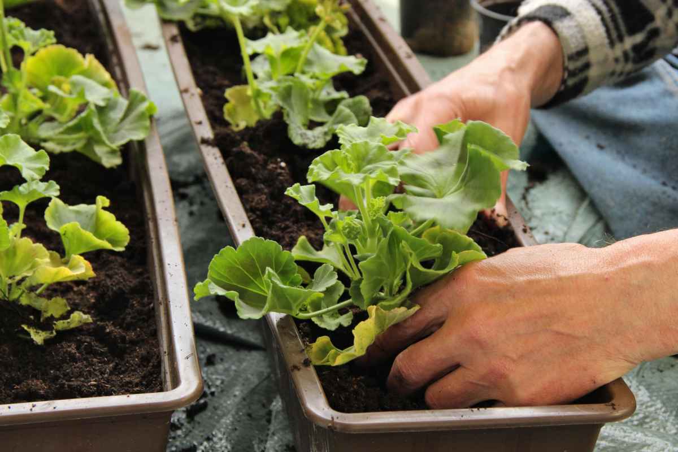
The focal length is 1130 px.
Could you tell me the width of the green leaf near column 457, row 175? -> 7.1 cm
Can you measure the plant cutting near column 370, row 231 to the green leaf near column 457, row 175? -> 6.0 cm
